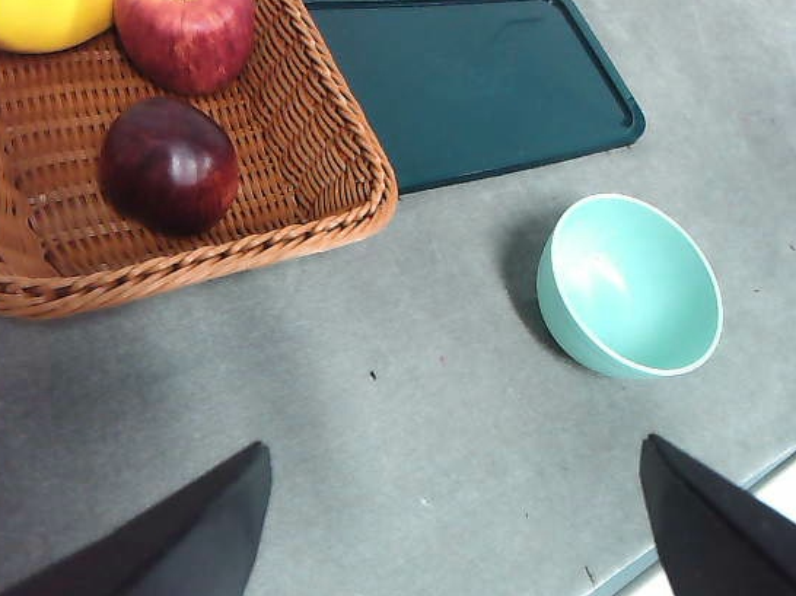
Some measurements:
Q1. How far am I from the dark maroon plum, measured at the fingertips? Reply in plain English.
A1. I estimate 23.4 cm.

Q2. Operator question: how far should I jog the arm left/right and up/down to center on the dark green tray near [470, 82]? Reply in plain English.
A2. You'd go 0.7 cm right and 4.9 cm up.

Q3. Robot, how far are your fingertips from the wicker basket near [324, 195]? Reply in plain English.
A3. My estimate: 26.9 cm.

Q4. How far is the red apple in front of your fingers, counting only the direction they point? Reply in plain English.
A4. The red apple: 24.8 cm.

Q5. Distance and direction, both horizontal and vertical, from the gripper's aim to the red apple? Reply in plain English.
A5. Move 13.6 cm left and 8.6 cm up to align with the red apple.

